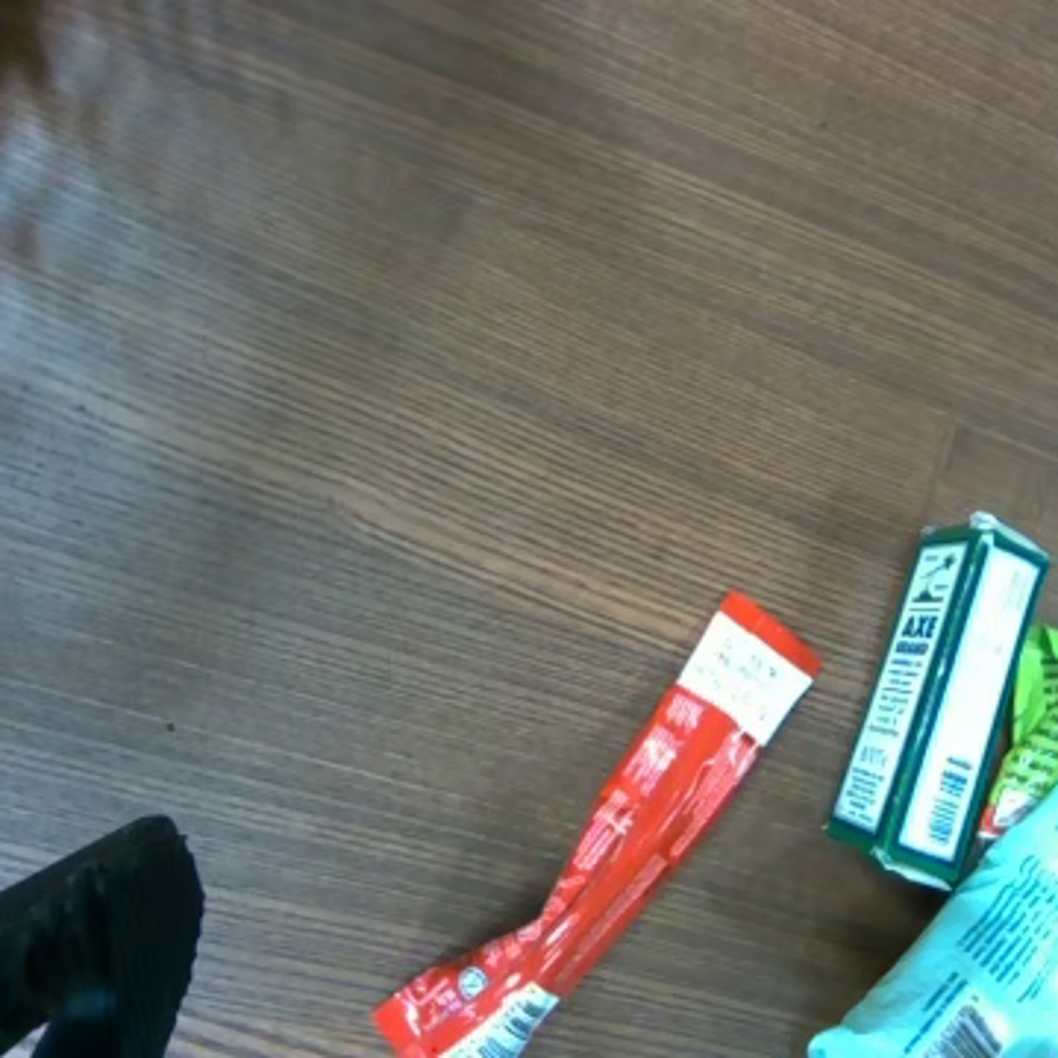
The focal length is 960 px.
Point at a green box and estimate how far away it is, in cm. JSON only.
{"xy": [938, 721], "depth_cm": 25.2}
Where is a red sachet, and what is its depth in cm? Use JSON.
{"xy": [468, 1012], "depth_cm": 23.6}
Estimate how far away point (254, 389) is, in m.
0.249
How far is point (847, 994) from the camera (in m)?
0.273
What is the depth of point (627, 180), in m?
0.283
